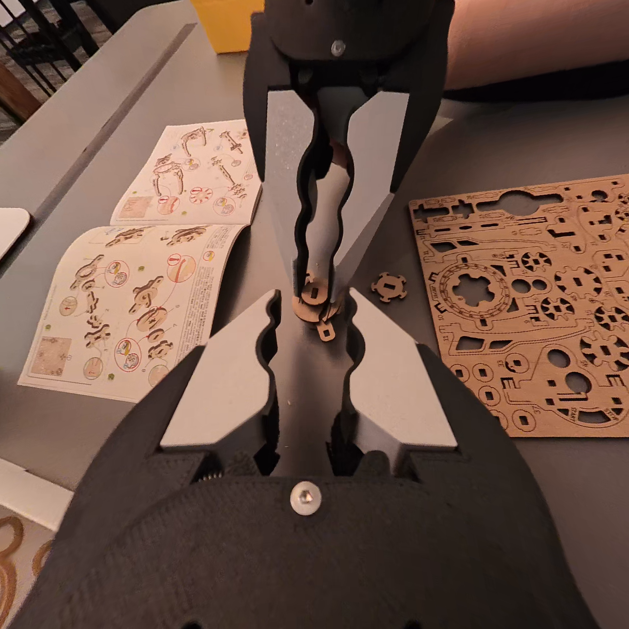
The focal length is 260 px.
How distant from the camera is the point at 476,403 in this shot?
2.86 inches

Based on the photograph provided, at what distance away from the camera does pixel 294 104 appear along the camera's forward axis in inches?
5.00

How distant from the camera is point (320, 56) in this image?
0.117m

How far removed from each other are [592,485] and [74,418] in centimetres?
28.6

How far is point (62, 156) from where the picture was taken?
12.75 inches

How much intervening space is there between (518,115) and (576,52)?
44 mm

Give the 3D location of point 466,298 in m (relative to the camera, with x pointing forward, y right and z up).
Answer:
(0.166, 0.095, 0.010)

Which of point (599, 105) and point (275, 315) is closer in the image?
point (275, 315)

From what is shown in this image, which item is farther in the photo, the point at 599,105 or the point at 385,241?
the point at 599,105

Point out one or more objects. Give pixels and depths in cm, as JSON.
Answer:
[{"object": "grey table", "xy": [306, 357], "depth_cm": 16.6}, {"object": "laser-cut wooden parts sheet", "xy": [527, 306], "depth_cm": 15.6}, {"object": "loose wooden gear", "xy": [389, 287], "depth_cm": 17.8}, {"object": "yellow box", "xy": [231, 24], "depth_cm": 34.3}, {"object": "open instruction booklet", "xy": [146, 289], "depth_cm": 19.0}]

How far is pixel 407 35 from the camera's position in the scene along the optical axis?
10.9 cm

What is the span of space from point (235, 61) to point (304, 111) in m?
0.359

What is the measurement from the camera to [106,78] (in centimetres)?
40.5

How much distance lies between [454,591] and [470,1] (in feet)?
0.992

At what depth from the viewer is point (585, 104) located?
8.76 inches

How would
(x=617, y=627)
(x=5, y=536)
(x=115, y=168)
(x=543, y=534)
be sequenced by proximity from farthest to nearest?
(x=115, y=168) → (x=5, y=536) → (x=617, y=627) → (x=543, y=534)

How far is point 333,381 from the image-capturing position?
0.157m

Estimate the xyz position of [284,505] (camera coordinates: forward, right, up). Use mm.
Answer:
(49, -6, -36)
